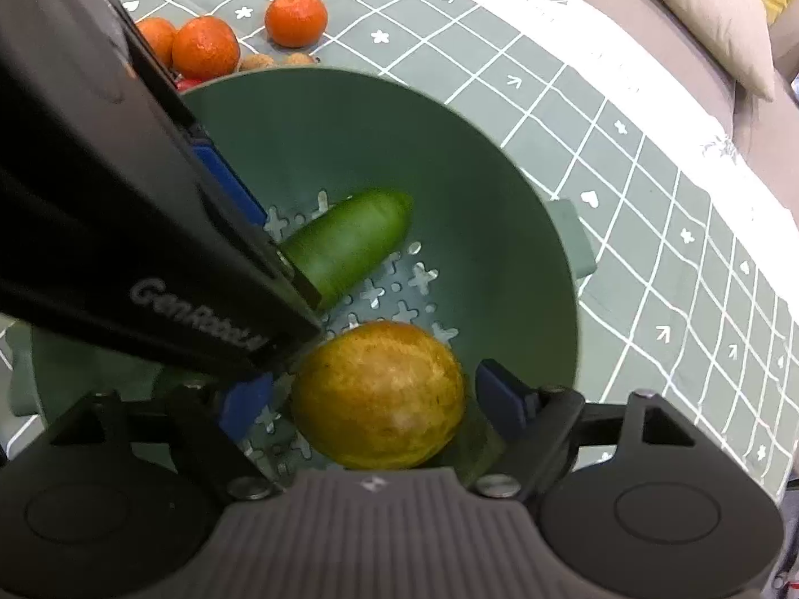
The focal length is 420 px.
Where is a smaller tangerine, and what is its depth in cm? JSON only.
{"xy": [295, 16], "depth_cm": 23.5}
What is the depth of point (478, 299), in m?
0.189
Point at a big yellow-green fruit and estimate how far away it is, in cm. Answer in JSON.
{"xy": [376, 397], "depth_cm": 12.1}
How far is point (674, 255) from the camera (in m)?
0.263
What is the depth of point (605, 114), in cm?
29.9
